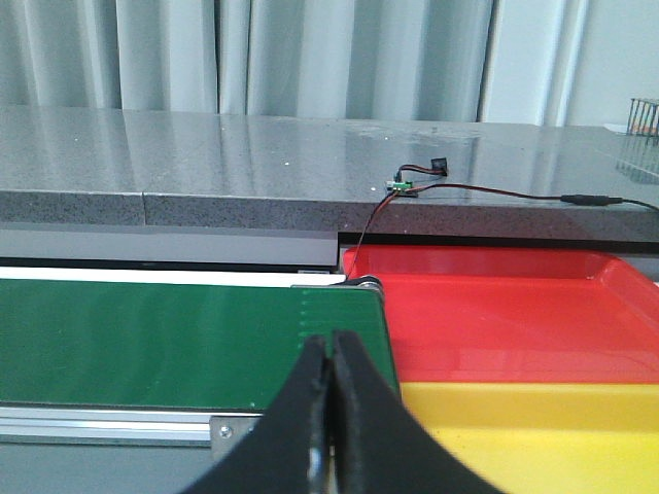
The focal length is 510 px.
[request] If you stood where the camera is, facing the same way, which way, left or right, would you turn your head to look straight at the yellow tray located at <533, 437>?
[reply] Right
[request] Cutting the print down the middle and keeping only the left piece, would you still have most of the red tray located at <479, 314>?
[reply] No
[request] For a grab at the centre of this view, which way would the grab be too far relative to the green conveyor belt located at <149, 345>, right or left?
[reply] Right
